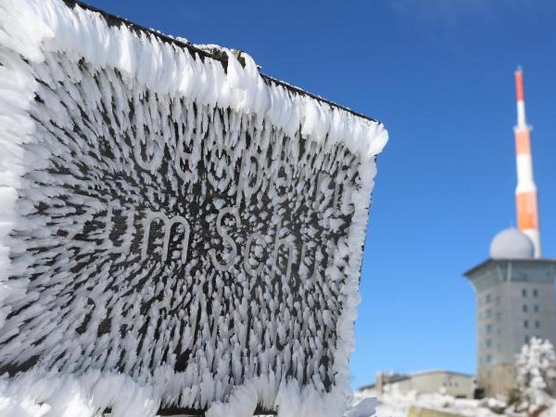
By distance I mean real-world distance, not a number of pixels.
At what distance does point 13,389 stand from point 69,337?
145 millimetres

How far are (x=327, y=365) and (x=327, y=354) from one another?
3 cm

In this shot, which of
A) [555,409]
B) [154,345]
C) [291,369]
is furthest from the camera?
[555,409]

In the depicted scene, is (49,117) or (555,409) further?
(555,409)

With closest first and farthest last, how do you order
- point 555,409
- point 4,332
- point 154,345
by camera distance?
point 4,332
point 154,345
point 555,409

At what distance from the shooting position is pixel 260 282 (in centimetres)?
167

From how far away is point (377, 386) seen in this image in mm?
16703

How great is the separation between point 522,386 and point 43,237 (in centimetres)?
2156

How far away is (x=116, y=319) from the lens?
1.37 metres

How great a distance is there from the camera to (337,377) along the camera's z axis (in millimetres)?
1914

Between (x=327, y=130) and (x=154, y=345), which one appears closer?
(x=154, y=345)

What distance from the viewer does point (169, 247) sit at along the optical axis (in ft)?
4.85

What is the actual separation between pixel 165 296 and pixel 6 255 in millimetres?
380

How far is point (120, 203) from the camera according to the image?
4.56ft

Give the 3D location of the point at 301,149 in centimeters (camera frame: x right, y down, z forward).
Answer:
(7, -17, 180)

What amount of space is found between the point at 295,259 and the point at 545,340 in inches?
945

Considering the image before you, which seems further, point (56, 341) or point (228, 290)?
point (228, 290)

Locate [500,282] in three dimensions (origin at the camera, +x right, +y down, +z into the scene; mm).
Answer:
(8478, 2827, 23978)

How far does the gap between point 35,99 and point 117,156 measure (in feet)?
0.68

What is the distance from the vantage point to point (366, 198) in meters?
2.04

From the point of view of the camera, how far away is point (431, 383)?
21368 mm

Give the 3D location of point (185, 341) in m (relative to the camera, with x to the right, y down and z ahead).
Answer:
(-0.22, 0.31, 1.48)

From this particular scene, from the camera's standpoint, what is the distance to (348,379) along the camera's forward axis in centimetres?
196
